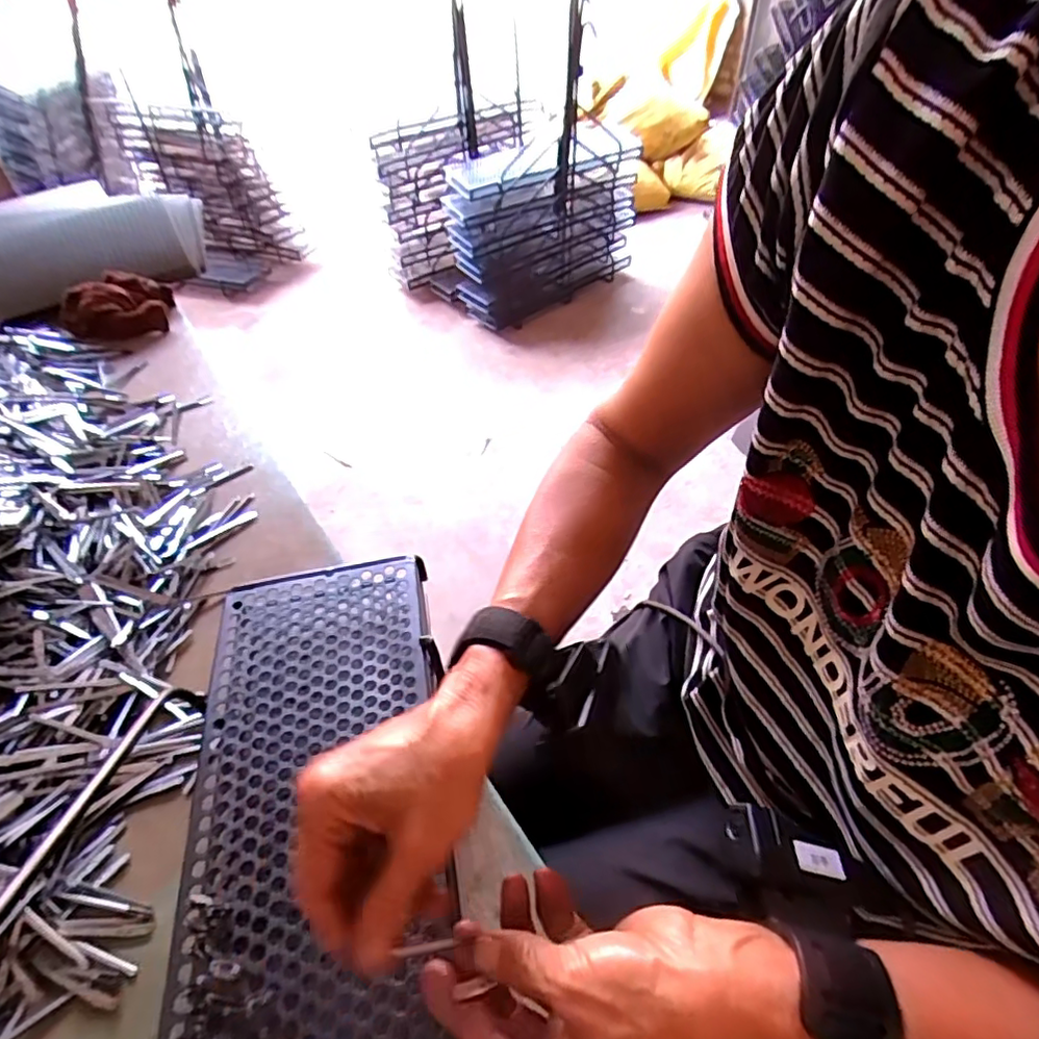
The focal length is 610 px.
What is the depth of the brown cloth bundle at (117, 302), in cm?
77.8
